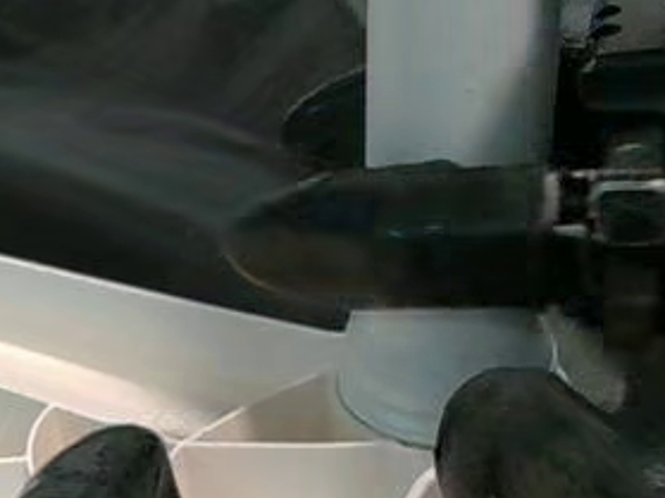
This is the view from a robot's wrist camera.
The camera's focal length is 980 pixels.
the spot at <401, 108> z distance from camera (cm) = 19.3
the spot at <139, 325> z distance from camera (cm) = 26.2
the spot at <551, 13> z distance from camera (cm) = 18.4
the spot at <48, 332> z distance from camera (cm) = 28.1
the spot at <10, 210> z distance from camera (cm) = 35.5
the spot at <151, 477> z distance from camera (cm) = 8.7
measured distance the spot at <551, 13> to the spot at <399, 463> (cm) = 9.1
